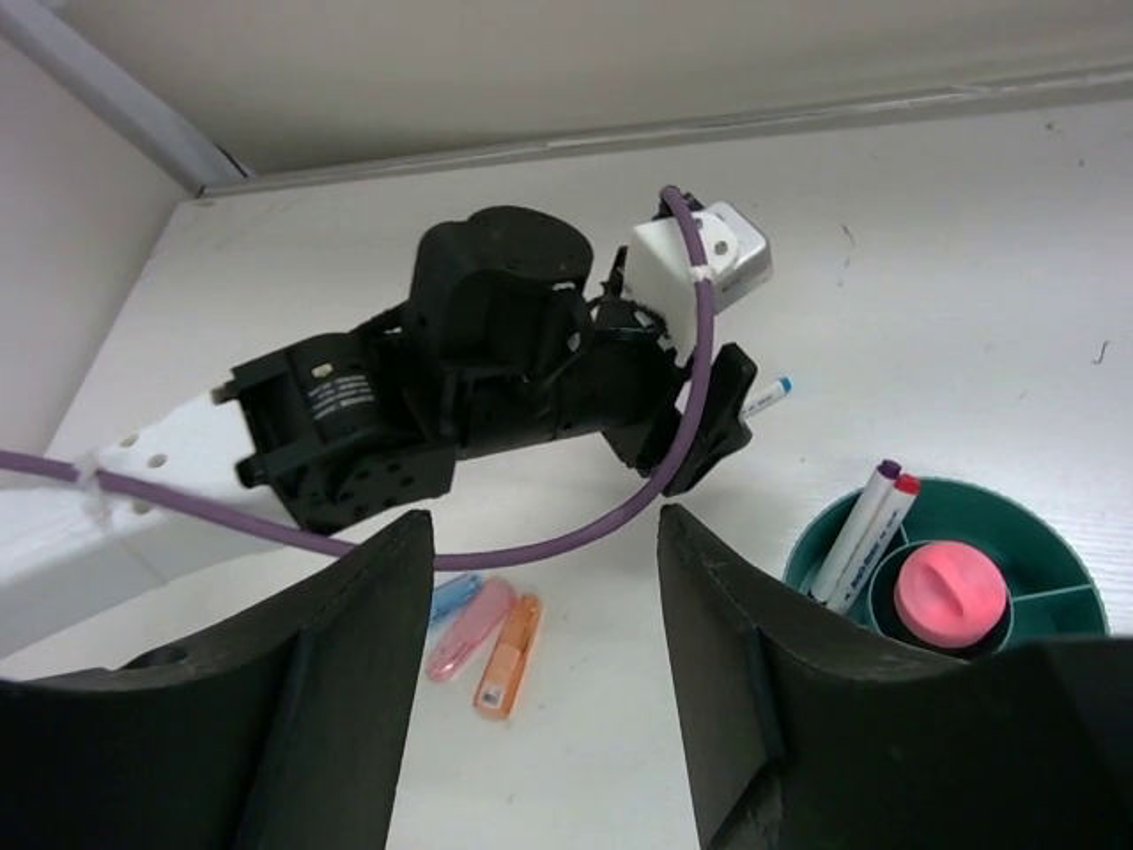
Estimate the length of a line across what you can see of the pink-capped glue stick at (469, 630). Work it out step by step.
True size ≈ 8.8 cm
Edges: (430, 678), (508, 584)
Size in the image = sqrt((508 - 430)^2 + (678 - 584)^2) = 122 px
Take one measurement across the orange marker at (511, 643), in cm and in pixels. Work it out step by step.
True size ≈ 8.8 cm
Edges: (487, 718), (528, 595)
Size in the image = sqrt((528 - 487)^2 + (718 - 595)^2) = 130 px
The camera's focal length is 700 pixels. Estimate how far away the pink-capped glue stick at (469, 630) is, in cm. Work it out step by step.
Depth = focal length * true size / size in the image = 700 * 8.8 / 122 = 50.5 cm
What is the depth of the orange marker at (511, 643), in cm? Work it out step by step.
Depth = focal length * true size / size in the image = 700 * 8.8 / 130 = 47.4 cm
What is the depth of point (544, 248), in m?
0.291
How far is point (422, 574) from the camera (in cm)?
13.6
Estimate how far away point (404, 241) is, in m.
0.741
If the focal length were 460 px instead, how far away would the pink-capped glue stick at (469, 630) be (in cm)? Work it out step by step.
Depth = focal length * true size / size in the image = 460 * 8.8 / 122 = 33.2 cm
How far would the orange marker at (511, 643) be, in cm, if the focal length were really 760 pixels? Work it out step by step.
Depth = focal length * true size / size in the image = 760 * 8.8 / 130 = 51.4 cm
